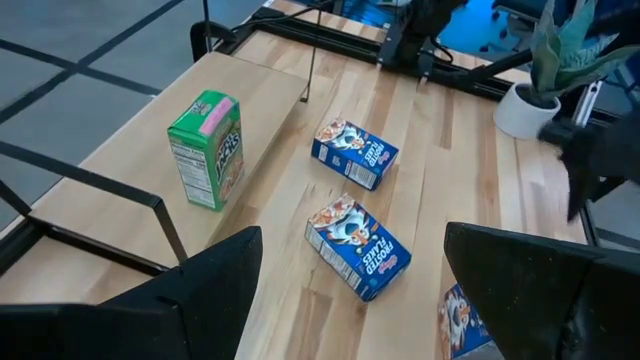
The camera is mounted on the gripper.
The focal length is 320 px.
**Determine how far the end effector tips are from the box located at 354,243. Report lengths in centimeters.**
about 30.1cm

